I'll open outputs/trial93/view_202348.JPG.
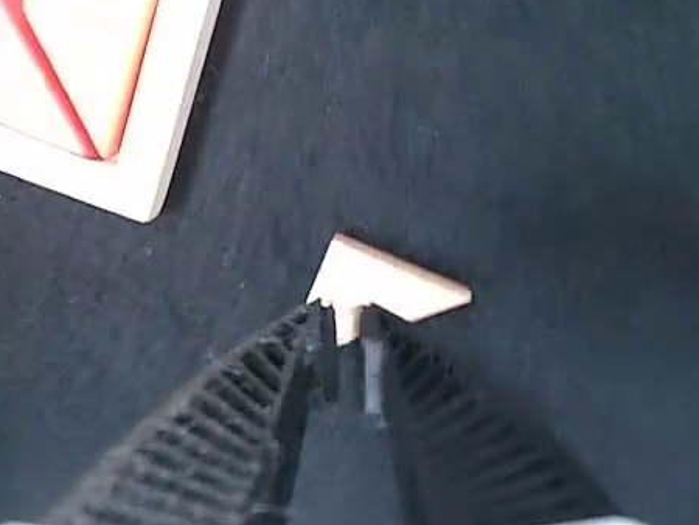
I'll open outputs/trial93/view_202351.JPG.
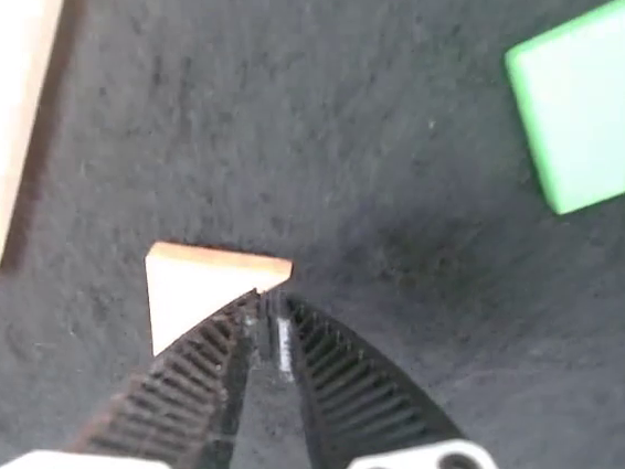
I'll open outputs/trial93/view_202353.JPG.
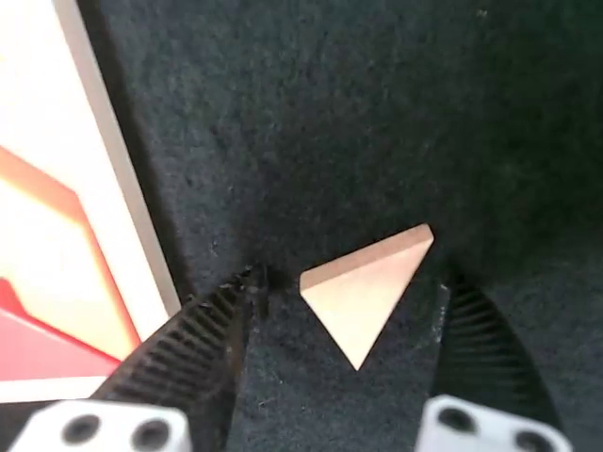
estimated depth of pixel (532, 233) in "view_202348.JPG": 6.3 in.
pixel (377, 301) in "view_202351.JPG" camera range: 5.2 in.
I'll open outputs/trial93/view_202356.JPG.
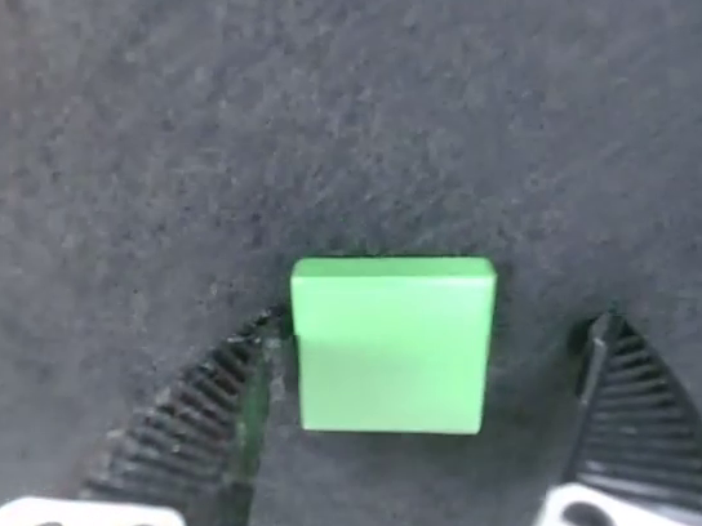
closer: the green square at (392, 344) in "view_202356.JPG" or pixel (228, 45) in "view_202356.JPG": Pixel (228, 45) in "view_202356.JPG".
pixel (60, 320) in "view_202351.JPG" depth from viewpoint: 5.5 in.
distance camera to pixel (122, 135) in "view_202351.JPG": 4.4 in.
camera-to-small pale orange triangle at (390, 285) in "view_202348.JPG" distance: 6.4 in.
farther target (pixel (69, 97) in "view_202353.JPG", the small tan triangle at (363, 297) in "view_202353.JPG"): The small tan triangle at (363, 297) in "view_202353.JPG".
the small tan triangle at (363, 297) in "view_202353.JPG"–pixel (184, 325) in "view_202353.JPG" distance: 1.8 in.
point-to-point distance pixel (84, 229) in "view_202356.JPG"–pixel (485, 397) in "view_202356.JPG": 3.8 in.
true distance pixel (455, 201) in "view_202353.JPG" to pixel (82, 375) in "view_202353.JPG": 4.4 in.
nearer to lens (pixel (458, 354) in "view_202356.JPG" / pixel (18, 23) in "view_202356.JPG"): Pixel (18, 23) in "view_202356.JPG".
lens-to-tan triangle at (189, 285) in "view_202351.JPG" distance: 5.0 in.
